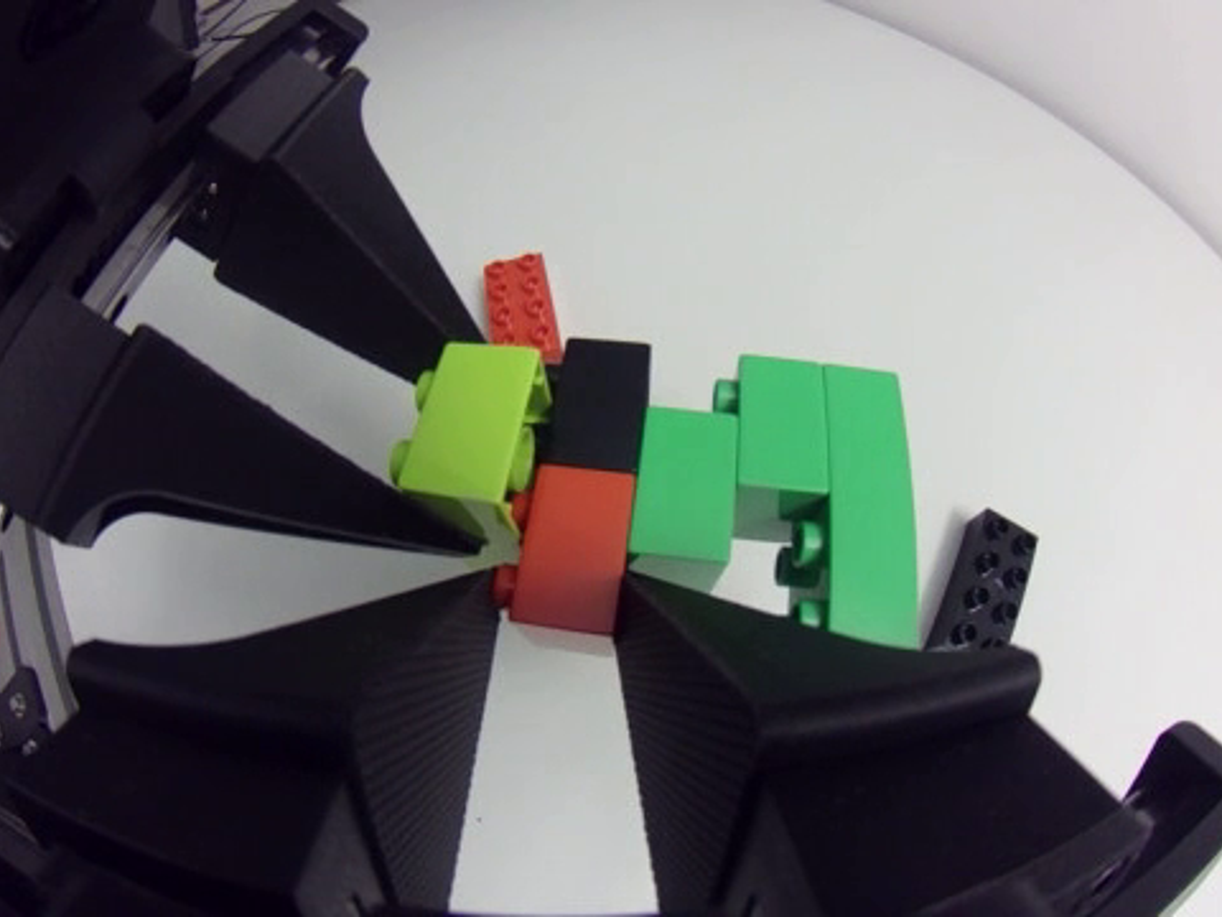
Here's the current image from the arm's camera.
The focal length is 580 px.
> Width of the green brick at column 691, row 436 please.
About 0.7 in
